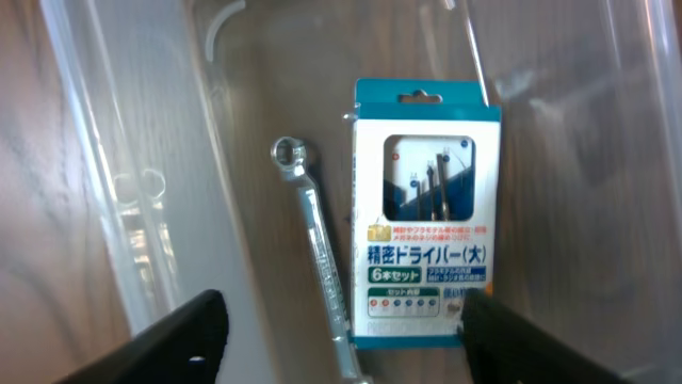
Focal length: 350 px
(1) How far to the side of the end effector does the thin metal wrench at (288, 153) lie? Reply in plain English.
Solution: Measured sideways from the fingers, the position of the thin metal wrench at (288, 153) is 3.0 cm to the left.
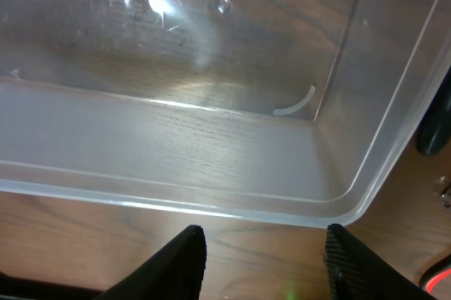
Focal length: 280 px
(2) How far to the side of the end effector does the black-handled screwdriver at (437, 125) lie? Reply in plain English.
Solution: Measured sideways from the fingers, the position of the black-handled screwdriver at (437, 125) is 13.8 cm to the right.
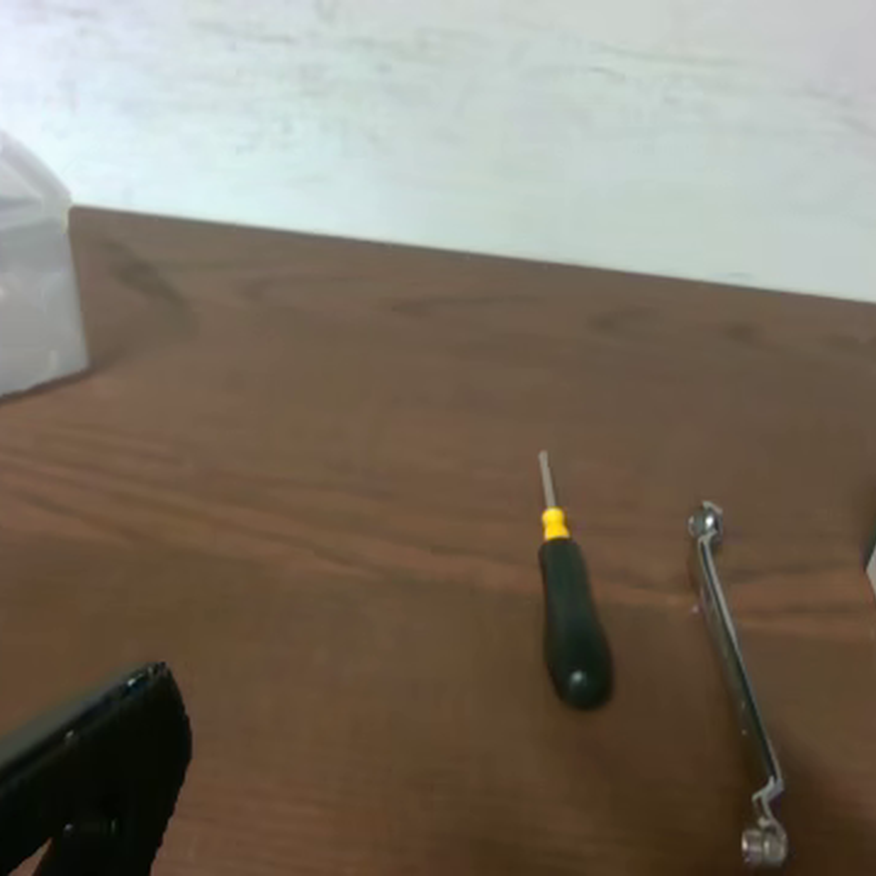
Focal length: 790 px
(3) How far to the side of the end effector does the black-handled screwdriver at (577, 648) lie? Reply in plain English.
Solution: Measured sideways from the fingers, the position of the black-handled screwdriver at (577, 648) is 1.3 cm to the right.
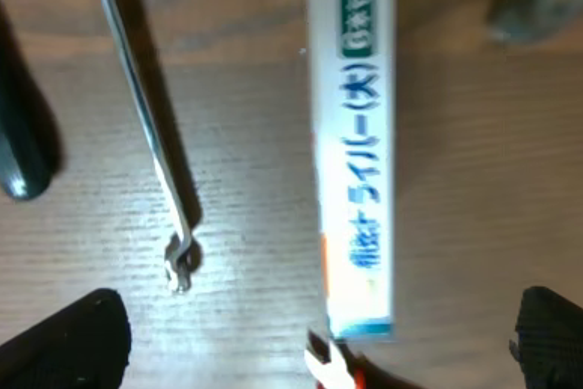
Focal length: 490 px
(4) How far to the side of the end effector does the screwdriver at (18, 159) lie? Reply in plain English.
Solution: Measured sideways from the fingers, the position of the screwdriver at (18, 159) is 12.3 cm to the left.
